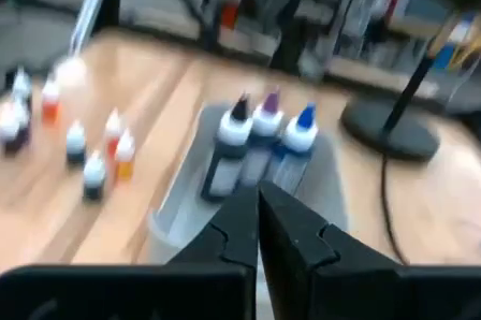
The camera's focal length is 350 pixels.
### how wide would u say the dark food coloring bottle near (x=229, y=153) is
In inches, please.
1.1 inches

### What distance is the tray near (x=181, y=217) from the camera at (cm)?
32.6 centimeters

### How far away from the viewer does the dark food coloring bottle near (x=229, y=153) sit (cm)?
30.9 centimeters

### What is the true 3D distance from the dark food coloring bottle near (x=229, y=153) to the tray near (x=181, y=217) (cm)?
7.7 centimeters

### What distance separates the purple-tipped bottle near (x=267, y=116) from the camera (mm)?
323 millimeters

